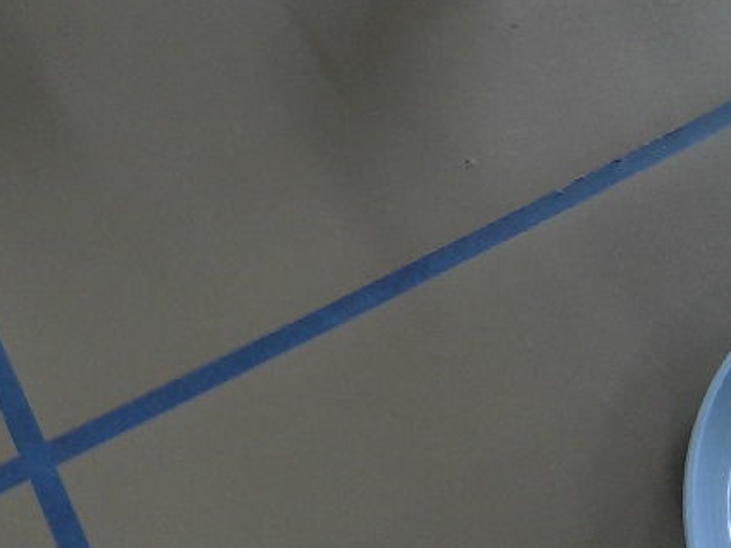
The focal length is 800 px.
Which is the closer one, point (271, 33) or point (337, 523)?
point (337, 523)

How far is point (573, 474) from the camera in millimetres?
310

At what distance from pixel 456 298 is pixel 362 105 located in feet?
0.302

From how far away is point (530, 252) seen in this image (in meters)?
0.332

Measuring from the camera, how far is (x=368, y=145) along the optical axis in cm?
33.8

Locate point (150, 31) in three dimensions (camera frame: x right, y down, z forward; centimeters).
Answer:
(-9.1, -10.3, 34.3)

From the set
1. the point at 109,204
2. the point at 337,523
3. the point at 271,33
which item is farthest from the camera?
the point at 271,33

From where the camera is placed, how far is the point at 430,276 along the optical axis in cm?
32.6

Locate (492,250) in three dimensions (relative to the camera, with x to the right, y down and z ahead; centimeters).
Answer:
(5.2, -1.0, 33.1)

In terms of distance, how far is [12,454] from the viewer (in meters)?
0.294

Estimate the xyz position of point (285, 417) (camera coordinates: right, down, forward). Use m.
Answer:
(-0.030, 0.055, 0.306)

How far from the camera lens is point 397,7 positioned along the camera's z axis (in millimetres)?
357

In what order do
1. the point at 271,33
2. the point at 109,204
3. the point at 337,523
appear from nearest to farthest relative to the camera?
the point at 337,523, the point at 109,204, the point at 271,33

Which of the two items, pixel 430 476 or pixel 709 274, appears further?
pixel 709 274

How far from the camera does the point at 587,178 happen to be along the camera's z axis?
0.344 m

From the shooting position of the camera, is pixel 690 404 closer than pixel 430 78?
Yes

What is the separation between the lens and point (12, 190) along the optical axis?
0.320m

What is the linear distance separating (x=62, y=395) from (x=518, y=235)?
0.190m

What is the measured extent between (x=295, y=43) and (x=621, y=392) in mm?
200

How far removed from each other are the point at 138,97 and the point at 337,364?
13.9 cm

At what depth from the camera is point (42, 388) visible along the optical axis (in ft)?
0.987

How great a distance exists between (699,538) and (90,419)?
228 millimetres

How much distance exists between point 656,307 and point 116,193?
0.739 feet
